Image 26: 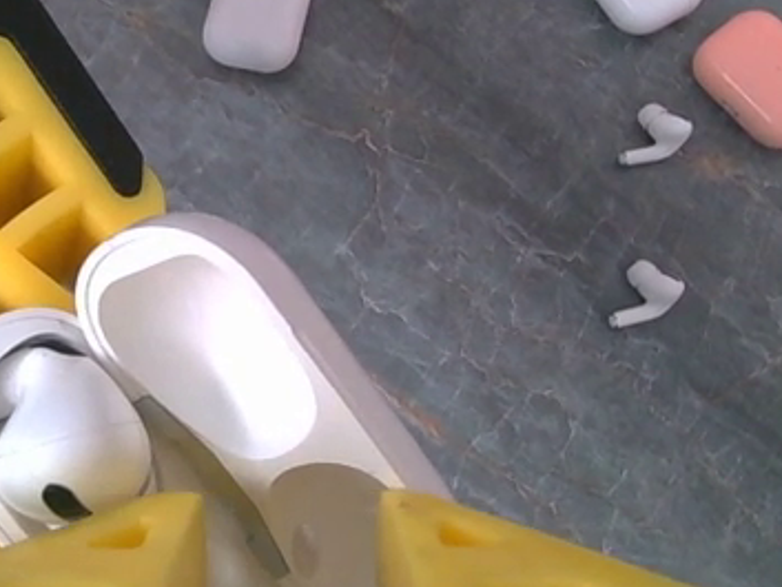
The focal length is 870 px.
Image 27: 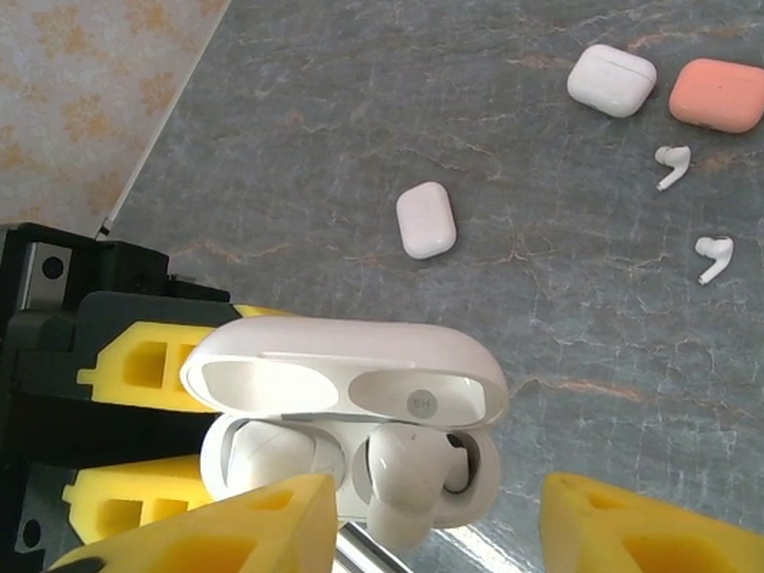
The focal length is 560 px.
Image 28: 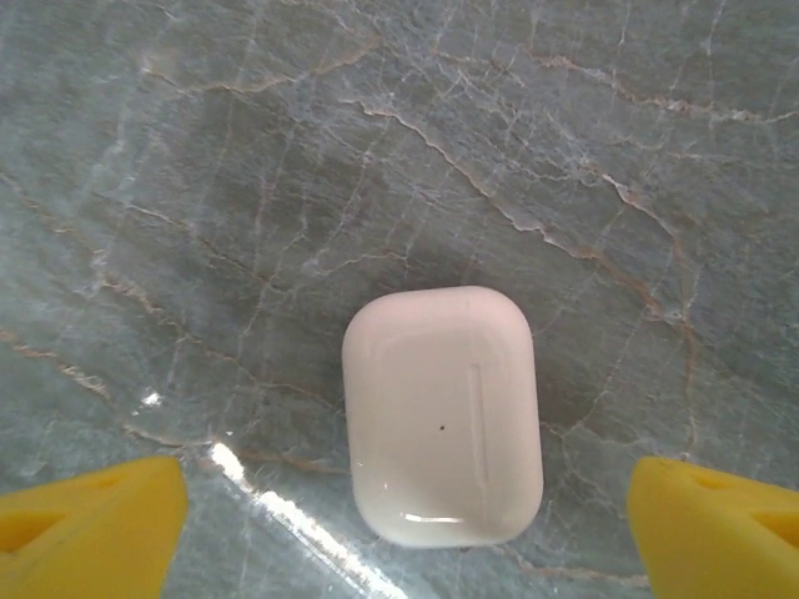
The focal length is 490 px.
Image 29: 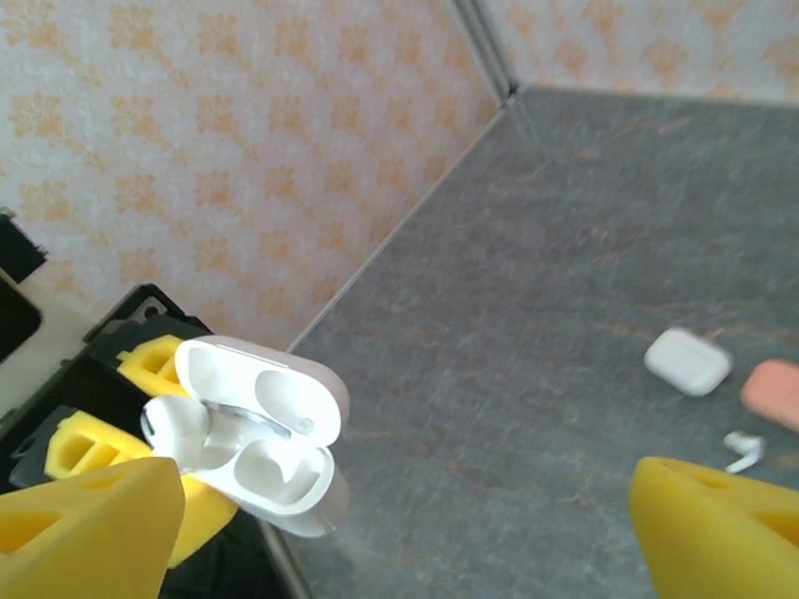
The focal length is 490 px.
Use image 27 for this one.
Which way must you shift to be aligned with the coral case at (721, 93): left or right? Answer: Right.
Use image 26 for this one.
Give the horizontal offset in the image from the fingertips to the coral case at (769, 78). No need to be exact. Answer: 204 mm right.
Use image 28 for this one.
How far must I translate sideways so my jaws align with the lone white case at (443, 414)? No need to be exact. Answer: 8 mm right.
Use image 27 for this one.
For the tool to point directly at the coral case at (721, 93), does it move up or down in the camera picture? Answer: Up.
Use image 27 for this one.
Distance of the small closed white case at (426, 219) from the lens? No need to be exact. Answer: Approx. 441 mm.
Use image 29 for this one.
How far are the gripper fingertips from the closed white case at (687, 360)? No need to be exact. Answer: Approx. 387 mm.
